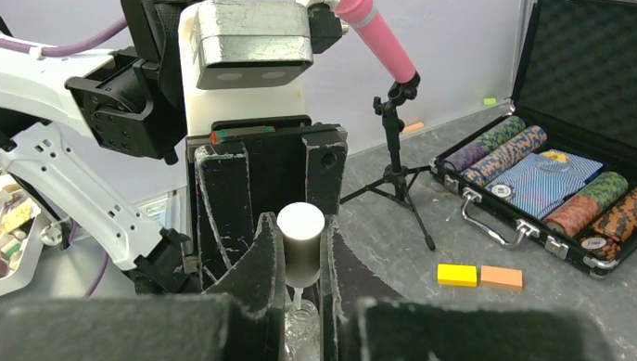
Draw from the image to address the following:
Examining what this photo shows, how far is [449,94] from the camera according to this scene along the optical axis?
2.904 ft

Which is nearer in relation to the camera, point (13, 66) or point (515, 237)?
point (13, 66)

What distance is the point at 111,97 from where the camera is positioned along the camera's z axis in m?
0.268

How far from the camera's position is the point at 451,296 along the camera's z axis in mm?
538

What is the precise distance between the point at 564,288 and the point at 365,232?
0.279 metres

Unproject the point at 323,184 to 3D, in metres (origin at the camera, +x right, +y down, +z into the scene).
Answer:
(0.002, 0.002, 0.192)

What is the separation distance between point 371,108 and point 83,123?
0.633 metres

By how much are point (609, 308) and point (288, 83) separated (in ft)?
1.664

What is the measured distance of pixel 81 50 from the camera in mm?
306

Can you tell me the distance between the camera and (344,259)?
9.9cm

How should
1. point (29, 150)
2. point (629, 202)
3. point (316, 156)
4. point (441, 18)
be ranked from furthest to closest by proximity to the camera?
point (441, 18)
point (629, 202)
point (29, 150)
point (316, 156)

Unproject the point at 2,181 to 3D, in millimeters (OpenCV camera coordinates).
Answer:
(-781, 2, 965)

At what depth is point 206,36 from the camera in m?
0.140

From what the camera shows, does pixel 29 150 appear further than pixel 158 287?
No

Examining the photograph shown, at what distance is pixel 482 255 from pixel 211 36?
1.757 ft

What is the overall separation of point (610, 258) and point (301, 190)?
0.479 m

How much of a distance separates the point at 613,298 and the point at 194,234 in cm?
52.2

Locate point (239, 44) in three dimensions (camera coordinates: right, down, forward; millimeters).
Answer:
(-28, -48, 141)

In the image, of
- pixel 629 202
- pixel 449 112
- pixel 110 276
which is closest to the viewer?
pixel 629 202

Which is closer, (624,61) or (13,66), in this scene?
(13,66)

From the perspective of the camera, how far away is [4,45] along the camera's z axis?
0.333 m

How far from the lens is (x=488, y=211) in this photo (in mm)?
621

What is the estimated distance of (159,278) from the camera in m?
0.497
